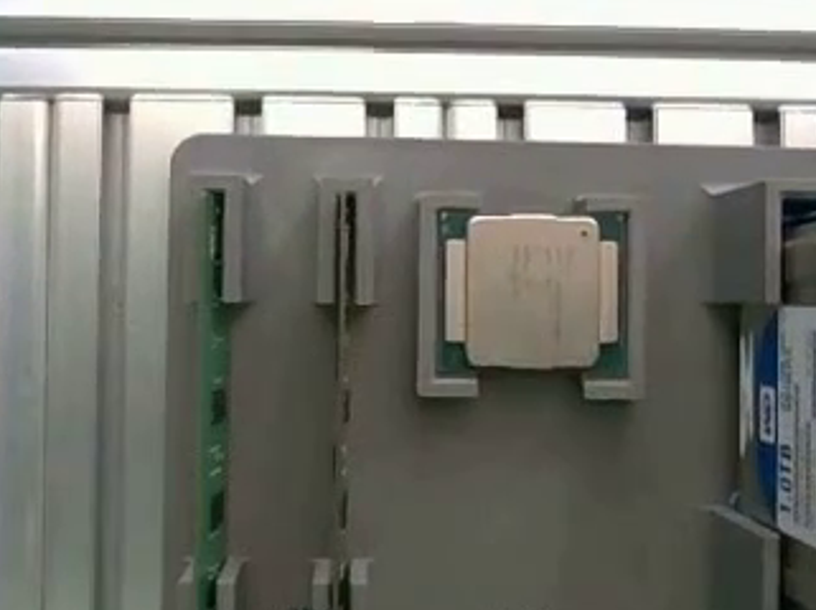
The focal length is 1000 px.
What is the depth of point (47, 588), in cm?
29.4
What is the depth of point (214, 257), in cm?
27.4
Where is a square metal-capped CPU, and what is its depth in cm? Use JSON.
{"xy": [535, 273], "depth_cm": 28.3}
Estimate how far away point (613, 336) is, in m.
0.284
